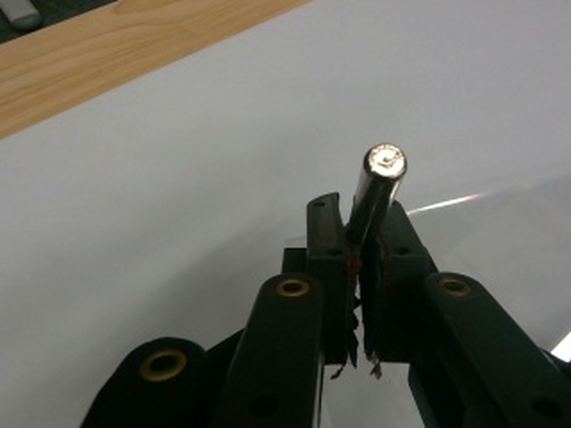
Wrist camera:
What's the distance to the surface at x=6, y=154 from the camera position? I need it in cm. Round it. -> Approximately 17 cm.
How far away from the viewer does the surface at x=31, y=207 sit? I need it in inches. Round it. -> Approximately 6 in.
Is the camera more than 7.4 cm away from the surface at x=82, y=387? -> Yes.
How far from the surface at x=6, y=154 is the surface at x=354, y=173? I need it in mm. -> Approximately 147 mm.
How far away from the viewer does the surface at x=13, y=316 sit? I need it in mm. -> Approximately 140 mm.
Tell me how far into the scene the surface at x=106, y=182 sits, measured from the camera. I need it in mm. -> Approximately 165 mm.
